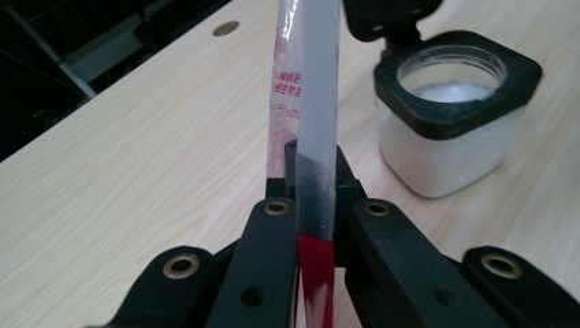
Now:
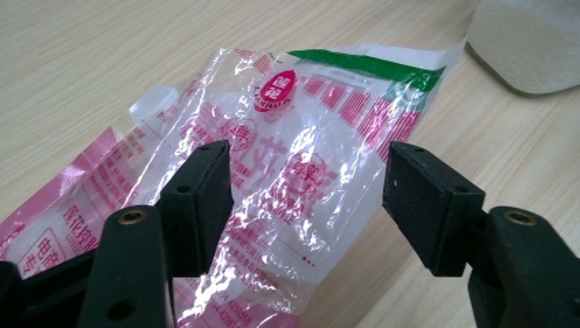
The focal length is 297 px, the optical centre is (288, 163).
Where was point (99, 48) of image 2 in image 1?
[101, 187]
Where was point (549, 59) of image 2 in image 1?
[428, 177]
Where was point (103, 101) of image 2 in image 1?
[104, 238]
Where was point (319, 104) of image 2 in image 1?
hidden
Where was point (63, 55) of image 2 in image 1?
[75, 196]
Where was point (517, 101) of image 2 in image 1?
[422, 203]
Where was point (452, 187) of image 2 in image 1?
on the gripper
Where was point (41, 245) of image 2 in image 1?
out of view
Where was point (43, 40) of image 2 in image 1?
[60, 183]
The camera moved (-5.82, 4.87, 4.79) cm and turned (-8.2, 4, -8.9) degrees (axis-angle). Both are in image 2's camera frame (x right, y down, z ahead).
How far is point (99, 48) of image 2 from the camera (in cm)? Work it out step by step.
Same point in image 1: (101, 187)
Lens distortion: small
Corrected for the turn = (101, 187) rotated by (8.2, -4, 8.9) degrees = (71, 112)
Shift in y = 112 − 48 = 64 px
Pixels from centre = 112 − 163 = -51 px
Depth = (focal length × move down − pixels from centre × move ahead) ÷ shift = (297 × 4.87 − (-51) × 4.79) ÷ 64 = (1446.39 − (-244.29)) ÷ 64 = 1690.68 ÷ 64 = 26.4 cm
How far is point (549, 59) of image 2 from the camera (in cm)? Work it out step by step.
Same point in image 1: (428, 177)
Lens distortion: small
Corrected for the turn = (428, 177) rotated by (8.2, -4, 8.9) degrees = (403, 154)
Shift in x = 403 − 549 = -146 px
Pixels from centre = 403 − 288 = 115 px
Depth = (focal length × move right − pixels from centre × move ahead) ÷ shift = (297 × (-5.82) − 115 × 4.79) ÷ (-146) = (-1728.54 − 550.85) ÷ (-146) = -2279.39 ÷ (-146) = 15.6 cm
